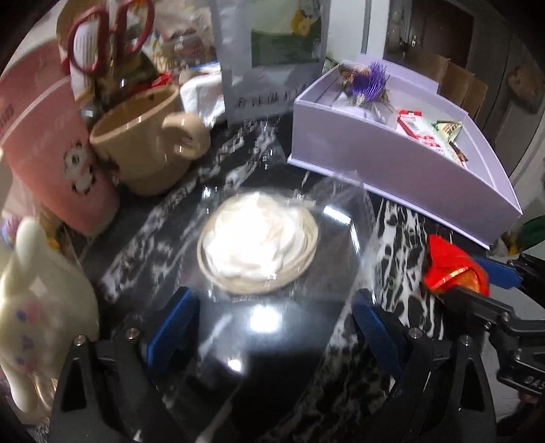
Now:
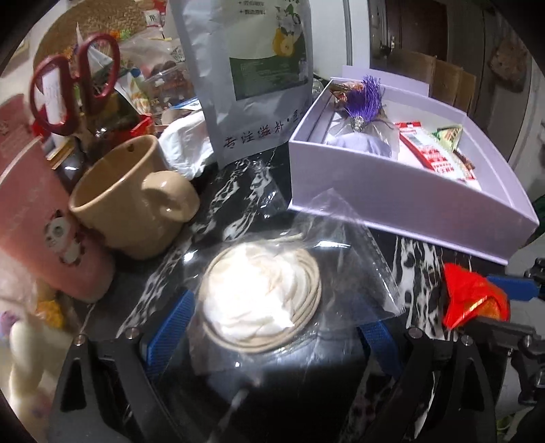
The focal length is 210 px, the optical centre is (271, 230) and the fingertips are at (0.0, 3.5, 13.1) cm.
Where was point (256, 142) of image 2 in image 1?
[264, 106]
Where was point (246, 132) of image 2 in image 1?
[257, 96]
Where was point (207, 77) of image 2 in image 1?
[229, 44]
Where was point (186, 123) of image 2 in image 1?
[204, 81]
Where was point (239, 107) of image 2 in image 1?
[254, 74]
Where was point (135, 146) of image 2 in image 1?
[155, 96]
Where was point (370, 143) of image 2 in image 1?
[366, 115]
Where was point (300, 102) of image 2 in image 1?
[310, 77]
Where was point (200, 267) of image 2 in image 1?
[201, 203]
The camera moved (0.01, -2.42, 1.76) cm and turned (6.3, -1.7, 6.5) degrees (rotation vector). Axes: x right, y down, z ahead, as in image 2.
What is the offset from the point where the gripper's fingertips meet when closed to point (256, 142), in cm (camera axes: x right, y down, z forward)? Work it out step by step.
Match in image 1: (264, 106)
Lens distortion: too large to triangulate
Estimated depth: about 21.2 cm
Right of the camera: about -1.6 cm
Down from the camera: about -9.5 cm
Offset = (right, down, depth) - fingertips = (-1.6, -9.5, 21.2) - (0.0, 3.5, 13.1) = (-1.6, -13.0, 8.1) cm
Between the fingers? no
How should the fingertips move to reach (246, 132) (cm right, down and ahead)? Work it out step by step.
Match in image 1: (257, 96)
Lens distortion: too large to triangulate
Estimated depth: about 19.6 cm
Right of the camera: about -2.6 cm
Down from the camera: about -10.0 cm
Offset = (right, down, depth) - fingertips = (-2.6, -10.0, 19.6) - (0.0, 3.5, 13.1) = (-2.6, -13.5, 6.5) cm
Between the fingers? no
